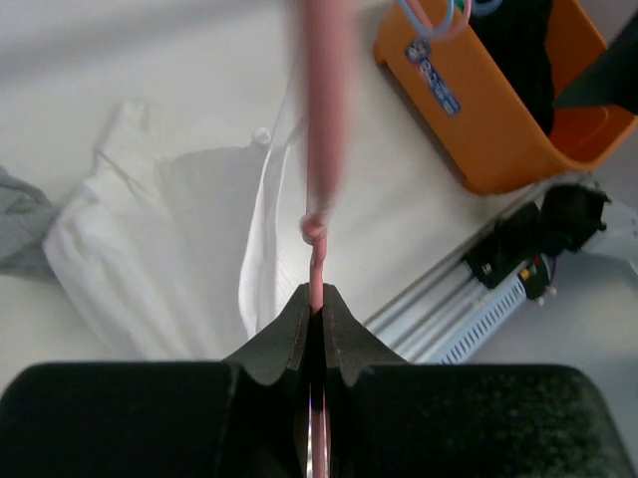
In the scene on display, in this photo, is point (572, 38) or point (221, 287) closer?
point (221, 287)

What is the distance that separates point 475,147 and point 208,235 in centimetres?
39.9

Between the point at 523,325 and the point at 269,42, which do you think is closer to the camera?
the point at 269,42

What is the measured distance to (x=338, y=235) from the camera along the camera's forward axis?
525 millimetres

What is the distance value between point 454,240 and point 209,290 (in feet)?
1.217

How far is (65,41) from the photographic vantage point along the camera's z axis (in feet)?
1.470

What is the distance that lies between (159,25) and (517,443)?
60.0 cm

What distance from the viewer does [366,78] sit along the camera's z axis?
61.3 cm

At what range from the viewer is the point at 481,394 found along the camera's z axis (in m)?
0.032

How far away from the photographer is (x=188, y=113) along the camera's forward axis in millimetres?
486

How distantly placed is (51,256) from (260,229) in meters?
0.220

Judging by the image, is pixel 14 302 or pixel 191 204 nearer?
pixel 14 302

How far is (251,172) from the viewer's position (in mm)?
499

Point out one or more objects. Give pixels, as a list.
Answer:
- pink hanger [321,149]

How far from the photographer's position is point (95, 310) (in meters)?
0.394

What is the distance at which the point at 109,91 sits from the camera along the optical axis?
45.4 cm

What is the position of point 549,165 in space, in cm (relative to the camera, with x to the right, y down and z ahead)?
(29.8, -10.4, 50.6)

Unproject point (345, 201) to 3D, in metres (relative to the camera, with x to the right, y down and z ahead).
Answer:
(0.033, -0.060, 0.542)
